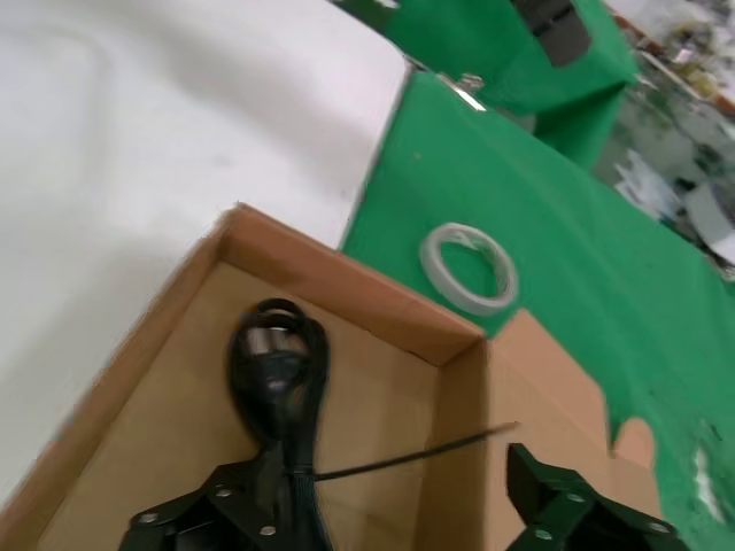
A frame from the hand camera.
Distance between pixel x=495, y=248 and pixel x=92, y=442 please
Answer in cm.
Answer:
~35.3 cm
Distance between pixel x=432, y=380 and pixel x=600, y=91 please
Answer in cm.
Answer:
~115.4 cm
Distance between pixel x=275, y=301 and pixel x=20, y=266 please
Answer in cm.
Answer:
~13.7 cm
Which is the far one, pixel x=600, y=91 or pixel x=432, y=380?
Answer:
pixel x=600, y=91
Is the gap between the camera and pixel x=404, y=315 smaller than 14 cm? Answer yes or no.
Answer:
no
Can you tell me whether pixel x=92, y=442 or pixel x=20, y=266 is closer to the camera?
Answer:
pixel x=92, y=442
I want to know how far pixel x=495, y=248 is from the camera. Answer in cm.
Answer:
~43.2 cm
